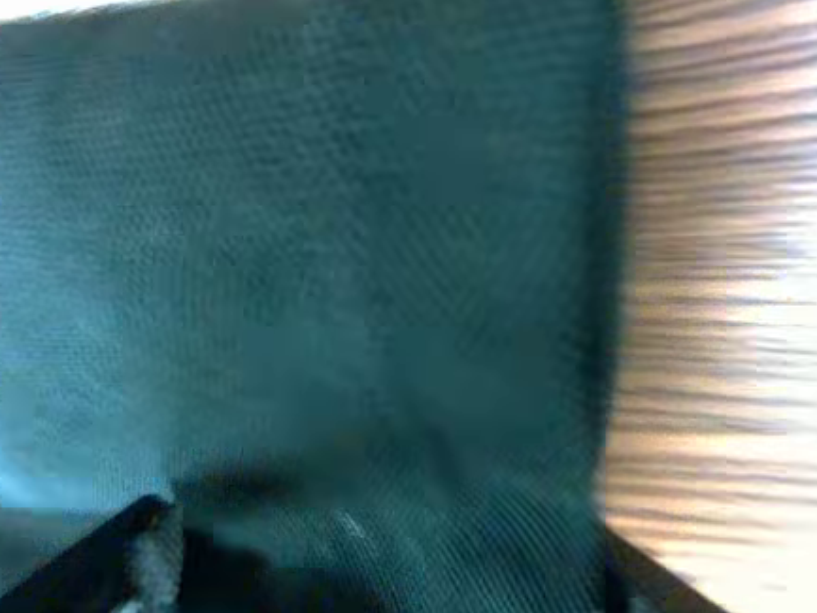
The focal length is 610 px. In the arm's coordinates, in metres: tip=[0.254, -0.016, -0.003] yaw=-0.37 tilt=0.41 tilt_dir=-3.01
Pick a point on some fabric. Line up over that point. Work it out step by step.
Fabric: at (189, 240)
Spot straight below the gripper: (357, 526)
Gap right in the image ≈ -0.023 m
Gap up in the image ≈ 0.046 m
Image right, in the arm's axes = (cos(yaw), sin(yaw)) = (cos(-0.37), sin(-0.37)) = (0.932, -0.362)
Image up, in the arm's axes = (-sin(yaw), cos(yaw)) = (0.362, 0.932)
Move = gap right · image right + gap up · image up = -0.023 · (0.932, -0.362) + 0.046 · (0.362, 0.932) = (-0.005, 0.051) m
New position = tip + move = (0.254, -0.016) + (-0.005, 0.051) = (0.249, 0.035) m
Distance to move = √((-0.005)² + 0.051²) = 0.051 m
Lined up before the move (within 0.02 m)? 0.051 ≥ 0.02, so no
